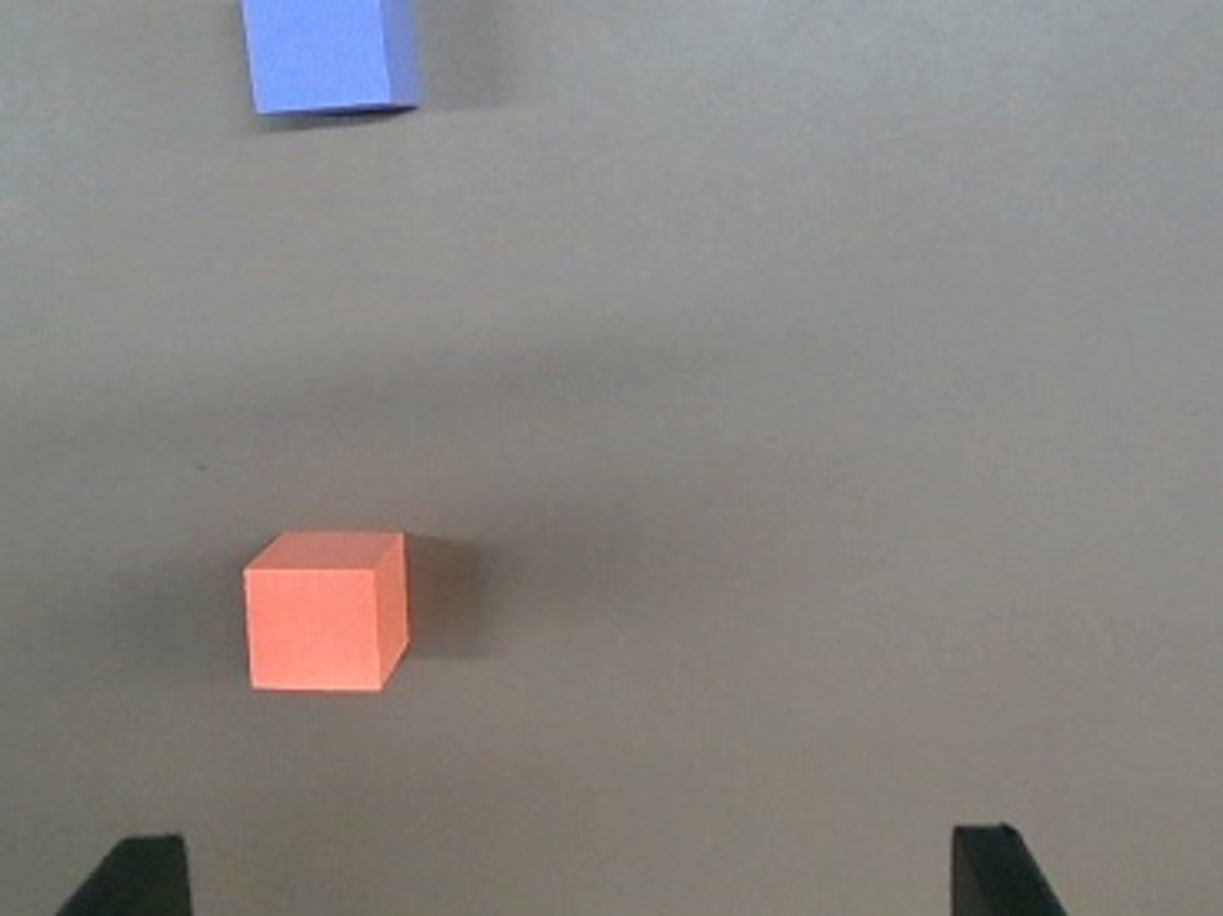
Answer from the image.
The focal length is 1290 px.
Q: If the right half of the photo were blacked out, could you still see the orange block at (321,591)?
A: yes
Q: Does a band rising from the image's bottom edge touch the blue block at (328,28) before it touches the orange block at (321,591)?
A: no
